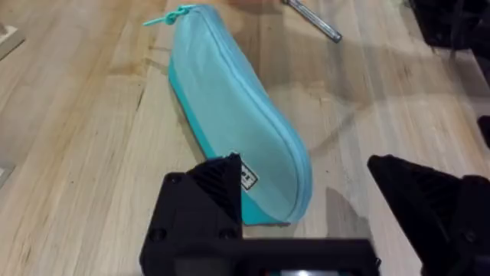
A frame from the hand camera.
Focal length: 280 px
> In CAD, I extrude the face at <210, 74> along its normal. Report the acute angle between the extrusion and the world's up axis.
60°.
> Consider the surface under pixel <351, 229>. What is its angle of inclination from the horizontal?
0°.
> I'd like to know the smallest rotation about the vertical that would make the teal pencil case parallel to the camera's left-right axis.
62°.
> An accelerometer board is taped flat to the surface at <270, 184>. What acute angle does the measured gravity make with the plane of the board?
32°.
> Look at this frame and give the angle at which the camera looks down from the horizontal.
60°.
